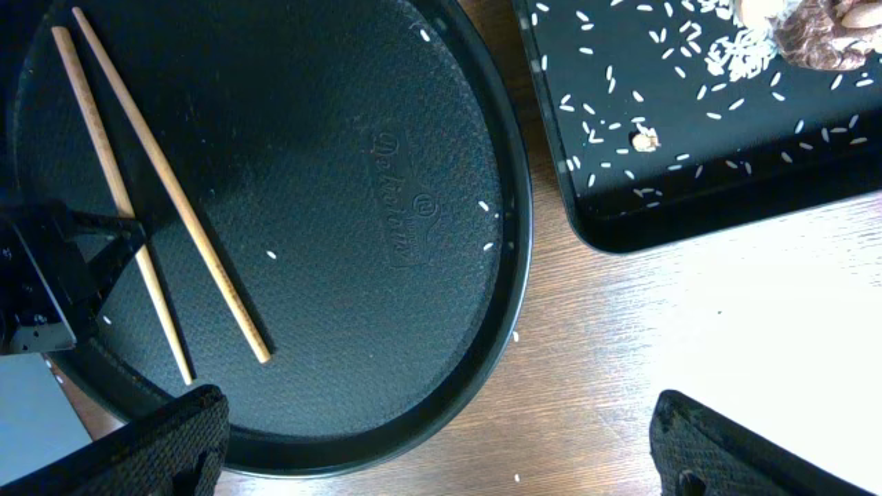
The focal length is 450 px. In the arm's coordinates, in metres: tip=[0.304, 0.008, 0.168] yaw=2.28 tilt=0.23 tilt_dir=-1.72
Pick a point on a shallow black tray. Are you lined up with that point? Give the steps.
Shallow black tray: at (689, 207)
Where the gripper would land: (484, 233)
Gap right in the picture ≈ 0.108 m
Gap up in the picture ≈ 0.020 m
Picture right, in the arm's axes = (cos(yaw), sin(yaw)) = (cos(2.28), sin(2.28)) = (-0.651, 0.759)
Picture up, in the arm's axes = (-sin(yaw), cos(yaw)) = (-0.759, -0.651)
Move = gap right × picture right + gap up × picture up = 0.108 × (-0.651, 0.759) + 0.020 × (-0.759, -0.651) = (-0.085, 0.069) m
Goal = tip + move = (0.304, 0.008) + (-0.085, 0.069) = (0.219, 0.077) m
Length of the move = √((-0.085)² + 0.069²) = 0.109 m
Lined up (within 0.02 m)? 0.109 ≥ 0.02, so no
